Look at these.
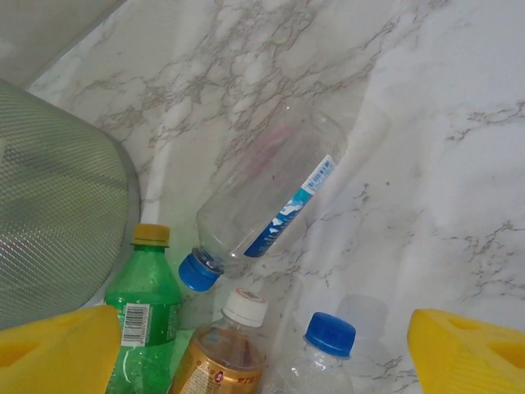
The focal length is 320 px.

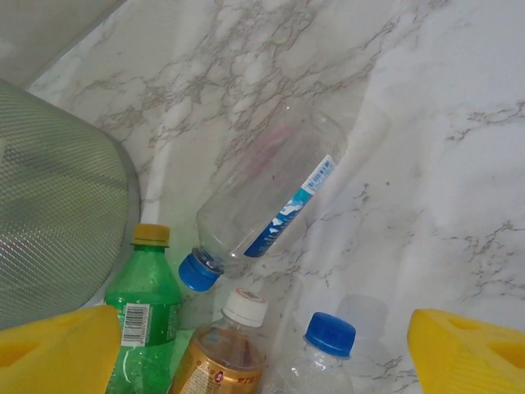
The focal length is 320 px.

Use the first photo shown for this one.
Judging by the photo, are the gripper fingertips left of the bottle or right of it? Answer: right
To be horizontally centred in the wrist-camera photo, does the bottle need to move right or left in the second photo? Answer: right
